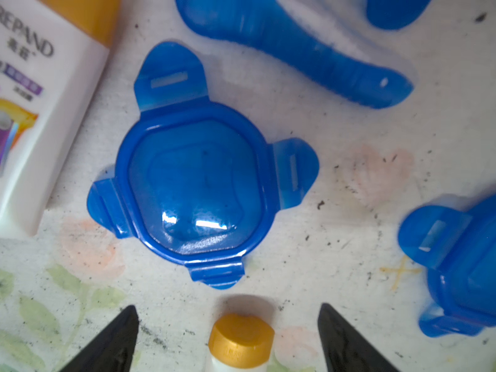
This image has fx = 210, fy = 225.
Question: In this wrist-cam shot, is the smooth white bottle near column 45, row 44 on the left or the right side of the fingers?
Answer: left

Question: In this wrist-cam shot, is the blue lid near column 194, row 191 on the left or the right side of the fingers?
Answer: left

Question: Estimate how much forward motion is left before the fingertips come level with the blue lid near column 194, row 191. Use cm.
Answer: around 3.9 cm

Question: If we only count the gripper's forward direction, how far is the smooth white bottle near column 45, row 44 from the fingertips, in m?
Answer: around 0.033 m

